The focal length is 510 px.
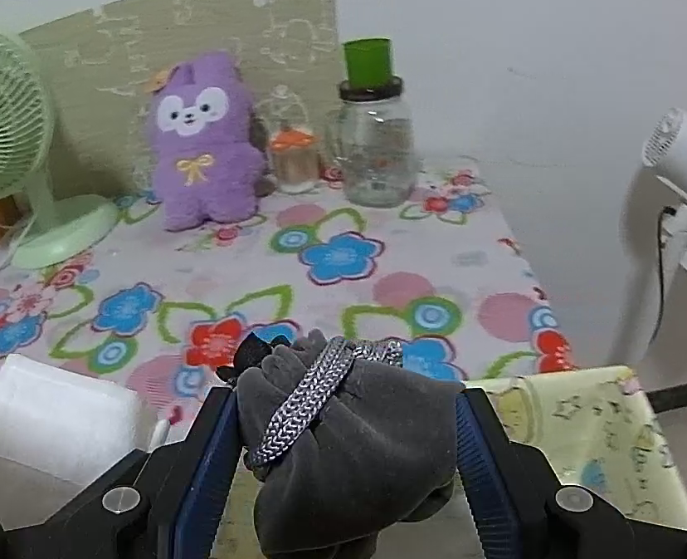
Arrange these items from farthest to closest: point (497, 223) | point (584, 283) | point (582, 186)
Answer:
point (584, 283)
point (582, 186)
point (497, 223)

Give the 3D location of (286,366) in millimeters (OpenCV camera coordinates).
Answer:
(-14, 21, 121)

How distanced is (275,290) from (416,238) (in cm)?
15.5

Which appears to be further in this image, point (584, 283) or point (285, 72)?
point (584, 283)

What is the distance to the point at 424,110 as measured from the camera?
0.672m

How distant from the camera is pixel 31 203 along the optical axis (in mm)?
598

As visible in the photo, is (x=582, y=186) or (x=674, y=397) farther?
(x=674, y=397)

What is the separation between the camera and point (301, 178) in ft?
2.121

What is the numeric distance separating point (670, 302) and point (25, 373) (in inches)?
42.10

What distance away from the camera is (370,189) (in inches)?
22.83

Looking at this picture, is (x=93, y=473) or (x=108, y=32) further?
(x=108, y=32)

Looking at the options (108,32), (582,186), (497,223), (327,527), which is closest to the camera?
(327,527)

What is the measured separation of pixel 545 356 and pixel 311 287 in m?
0.221

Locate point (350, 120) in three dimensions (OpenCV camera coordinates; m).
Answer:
(0.008, -0.176, 0.546)

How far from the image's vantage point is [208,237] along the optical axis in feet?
1.907

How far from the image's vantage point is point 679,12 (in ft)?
1.840

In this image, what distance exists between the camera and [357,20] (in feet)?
1.975

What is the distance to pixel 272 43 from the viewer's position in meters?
0.619

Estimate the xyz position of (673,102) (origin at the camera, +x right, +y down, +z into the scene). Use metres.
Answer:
(0.516, -0.275, 0.644)

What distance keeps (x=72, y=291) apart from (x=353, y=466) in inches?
20.48

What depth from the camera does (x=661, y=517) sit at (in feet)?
0.558

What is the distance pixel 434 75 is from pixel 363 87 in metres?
0.173

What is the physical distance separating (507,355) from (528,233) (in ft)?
1.509
